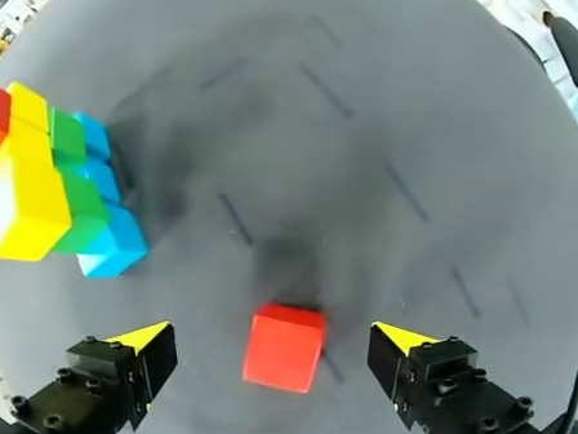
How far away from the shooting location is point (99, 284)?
14.3 cm

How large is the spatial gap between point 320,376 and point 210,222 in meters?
0.10

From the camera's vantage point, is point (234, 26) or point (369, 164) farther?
point (234, 26)

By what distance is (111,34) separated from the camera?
180mm

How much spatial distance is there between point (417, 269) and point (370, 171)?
0.06 m

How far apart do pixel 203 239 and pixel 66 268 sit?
0.390 ft

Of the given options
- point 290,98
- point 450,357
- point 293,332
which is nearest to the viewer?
point 450,357

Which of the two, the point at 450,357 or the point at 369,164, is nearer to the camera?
the point at 450,357

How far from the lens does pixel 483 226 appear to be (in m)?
0.13

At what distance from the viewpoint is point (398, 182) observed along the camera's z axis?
0.446 ft

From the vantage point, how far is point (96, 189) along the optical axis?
11.7cm

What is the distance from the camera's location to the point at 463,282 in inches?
4.90

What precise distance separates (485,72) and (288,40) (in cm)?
14.5

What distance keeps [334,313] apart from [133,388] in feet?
0.32

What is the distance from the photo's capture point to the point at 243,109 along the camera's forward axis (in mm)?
150

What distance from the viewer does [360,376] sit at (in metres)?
0.12

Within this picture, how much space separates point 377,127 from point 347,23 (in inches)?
3.44

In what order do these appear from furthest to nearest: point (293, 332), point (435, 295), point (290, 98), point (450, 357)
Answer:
point (290, 98)
point (435, 295)
point (293, 332)
point (450, 357)

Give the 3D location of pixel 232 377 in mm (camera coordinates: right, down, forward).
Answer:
(-30, 88, 128)

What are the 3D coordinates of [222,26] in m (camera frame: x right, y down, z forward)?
(-0.048, -0.143, 0.163)

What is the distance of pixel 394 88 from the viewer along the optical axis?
0.472ft

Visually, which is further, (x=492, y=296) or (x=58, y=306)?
(x=58, y=306)

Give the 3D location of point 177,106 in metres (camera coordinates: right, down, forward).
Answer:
(-0.071, -0.072, 0.155)
